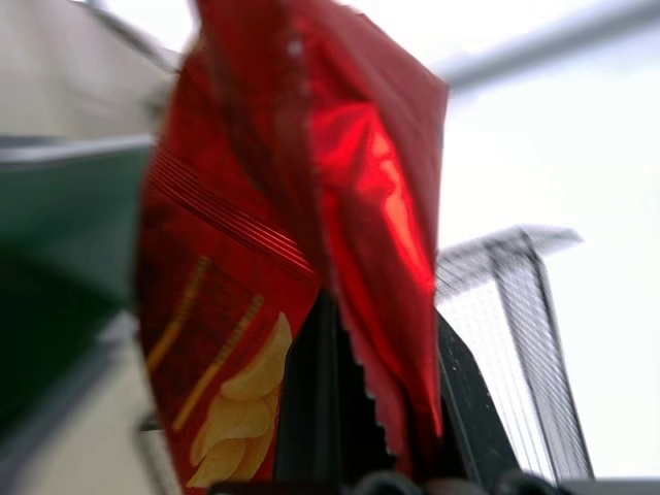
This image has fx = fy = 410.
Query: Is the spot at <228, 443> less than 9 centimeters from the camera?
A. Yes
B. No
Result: B
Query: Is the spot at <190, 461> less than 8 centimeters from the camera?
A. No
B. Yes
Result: A
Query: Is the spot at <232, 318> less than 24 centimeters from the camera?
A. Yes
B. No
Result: A
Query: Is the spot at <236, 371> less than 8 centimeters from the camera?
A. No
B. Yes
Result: A
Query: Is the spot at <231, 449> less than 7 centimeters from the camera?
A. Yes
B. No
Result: B
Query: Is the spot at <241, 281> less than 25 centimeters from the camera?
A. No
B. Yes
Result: B
